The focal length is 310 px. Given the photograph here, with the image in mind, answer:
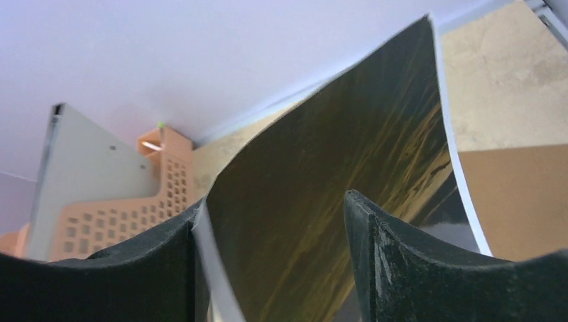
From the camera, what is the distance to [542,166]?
0.41 meters

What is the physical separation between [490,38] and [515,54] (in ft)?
0.16

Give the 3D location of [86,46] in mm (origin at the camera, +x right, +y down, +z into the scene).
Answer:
(-320, -186, 501)

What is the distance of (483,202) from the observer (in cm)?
42.9

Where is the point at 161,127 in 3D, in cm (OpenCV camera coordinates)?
(-27.1, -7.4, 68.5)

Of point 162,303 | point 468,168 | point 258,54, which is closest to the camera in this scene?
point 162,303

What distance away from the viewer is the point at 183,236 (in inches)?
3.65

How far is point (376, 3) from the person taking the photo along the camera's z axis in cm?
51.6

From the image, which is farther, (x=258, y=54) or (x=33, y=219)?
(x=258, y=54)

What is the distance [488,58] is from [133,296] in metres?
0.60

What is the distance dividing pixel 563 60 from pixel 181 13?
0.58 metres

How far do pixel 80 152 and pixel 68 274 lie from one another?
523mm

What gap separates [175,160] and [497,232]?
604mm

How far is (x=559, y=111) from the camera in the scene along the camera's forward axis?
0.43 m

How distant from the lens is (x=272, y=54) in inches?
22.69

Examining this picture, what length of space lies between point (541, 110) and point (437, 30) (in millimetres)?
225

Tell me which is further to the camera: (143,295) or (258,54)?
(258,54)

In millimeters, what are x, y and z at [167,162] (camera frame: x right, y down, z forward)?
(-248, 3, 660)

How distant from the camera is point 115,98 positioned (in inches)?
23.89

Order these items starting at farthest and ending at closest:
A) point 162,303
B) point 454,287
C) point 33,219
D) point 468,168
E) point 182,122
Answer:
1. point 182,122
2. point 468,168
3. point 33,219
4. point 162,303
5. point 454,287

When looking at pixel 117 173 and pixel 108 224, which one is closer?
pixel 108 224

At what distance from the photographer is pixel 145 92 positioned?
0.61 meters

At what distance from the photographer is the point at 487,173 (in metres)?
0.44
